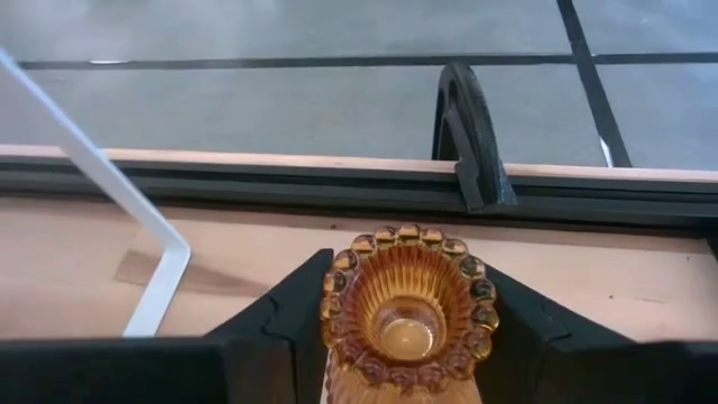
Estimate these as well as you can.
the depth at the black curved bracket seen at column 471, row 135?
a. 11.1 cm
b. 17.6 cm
b
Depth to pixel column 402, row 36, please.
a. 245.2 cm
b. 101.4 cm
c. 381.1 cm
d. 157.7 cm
d
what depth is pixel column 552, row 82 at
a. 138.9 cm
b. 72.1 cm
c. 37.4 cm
a
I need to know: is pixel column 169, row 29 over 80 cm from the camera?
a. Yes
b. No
a
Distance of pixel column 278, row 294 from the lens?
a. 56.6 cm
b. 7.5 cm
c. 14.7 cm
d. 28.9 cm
b
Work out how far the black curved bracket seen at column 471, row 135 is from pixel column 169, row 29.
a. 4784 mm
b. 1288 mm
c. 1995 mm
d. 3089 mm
c
